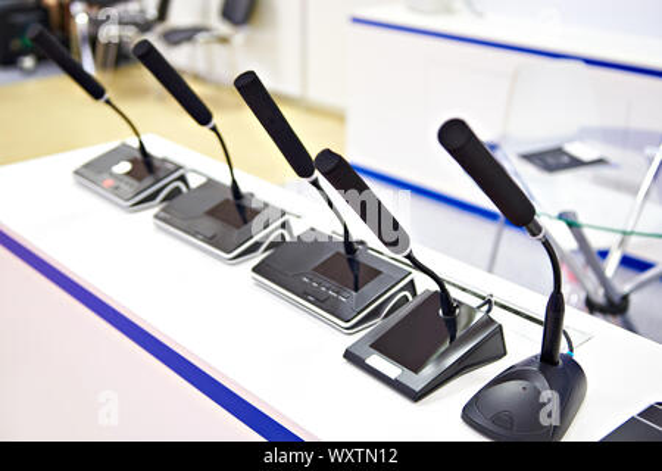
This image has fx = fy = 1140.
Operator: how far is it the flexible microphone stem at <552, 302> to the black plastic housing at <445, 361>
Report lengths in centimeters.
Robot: 15.1 cm
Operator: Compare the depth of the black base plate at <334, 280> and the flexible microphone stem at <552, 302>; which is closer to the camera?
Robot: The flexible microphone stem
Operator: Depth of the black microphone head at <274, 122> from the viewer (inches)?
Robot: 53.9 in
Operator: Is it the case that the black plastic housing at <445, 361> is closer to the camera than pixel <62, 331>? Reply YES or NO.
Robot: YES
